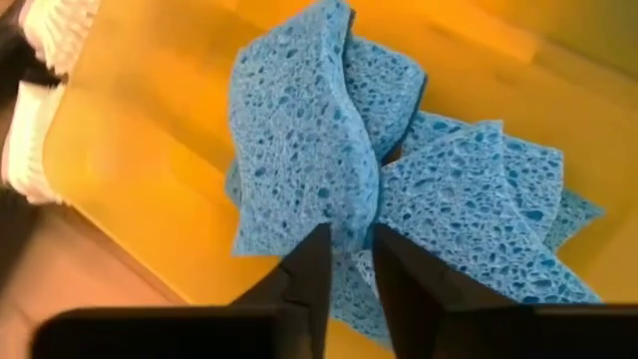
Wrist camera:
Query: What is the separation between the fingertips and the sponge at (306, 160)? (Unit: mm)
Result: 34
